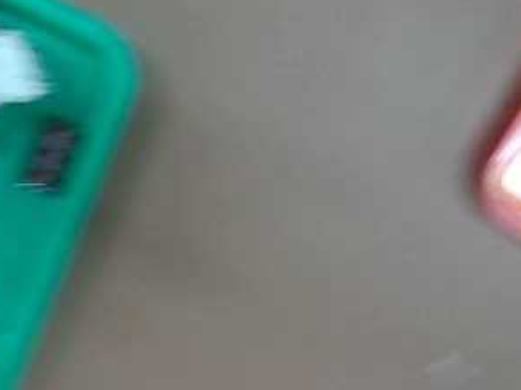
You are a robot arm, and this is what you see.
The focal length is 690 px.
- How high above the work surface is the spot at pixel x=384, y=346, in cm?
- 0.0 cm.
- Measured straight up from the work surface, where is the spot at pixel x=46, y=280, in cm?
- 3.2 cm.
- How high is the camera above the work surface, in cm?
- 49.9 cm.
